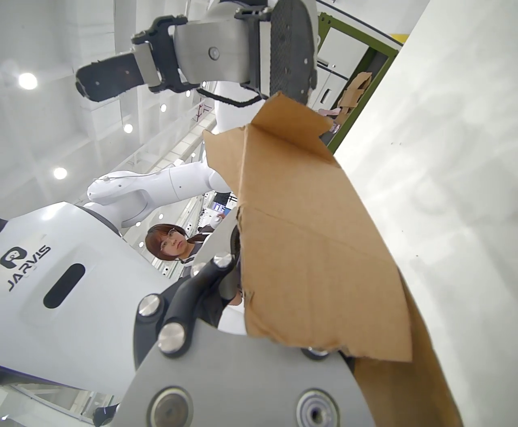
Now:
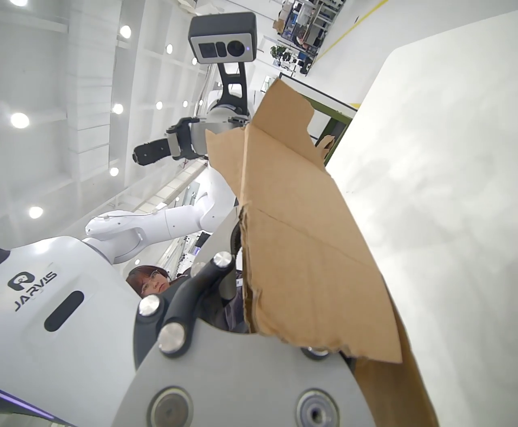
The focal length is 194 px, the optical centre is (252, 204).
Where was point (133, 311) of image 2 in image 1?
[141, 280]
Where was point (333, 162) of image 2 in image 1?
[372, 107]
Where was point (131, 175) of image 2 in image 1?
[145, 131]
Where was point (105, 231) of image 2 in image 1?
[106, 195]
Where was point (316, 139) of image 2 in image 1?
[347, 79]
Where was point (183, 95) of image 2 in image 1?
hidden
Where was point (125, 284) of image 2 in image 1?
[133, 251]
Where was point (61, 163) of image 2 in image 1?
[76, 122]
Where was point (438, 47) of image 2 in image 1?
out of view
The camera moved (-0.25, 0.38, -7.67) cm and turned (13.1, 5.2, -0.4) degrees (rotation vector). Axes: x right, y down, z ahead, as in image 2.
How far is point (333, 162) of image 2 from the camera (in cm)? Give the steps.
Match in image 1: (372, 107)
Lens distortion: too large to triangulate
Depth by eye ≈ 59.7 cm
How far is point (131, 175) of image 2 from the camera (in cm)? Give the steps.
Match in image 1: (145, 131)
Lens distortion: small
Corrected for the turn = (145, 131) rotated by (-13.1, -5.2, 0.4) degrees = (128, 175)
Parallax in x = 128 − 131 = -3 px, too small to triangulate
Depth by eye ≈ 521.0 cm
